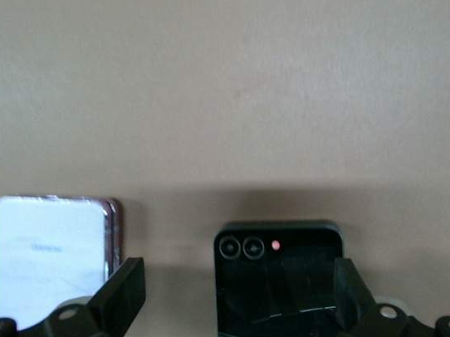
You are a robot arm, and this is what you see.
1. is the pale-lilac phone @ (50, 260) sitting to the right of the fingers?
no
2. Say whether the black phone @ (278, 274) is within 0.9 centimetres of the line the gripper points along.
no
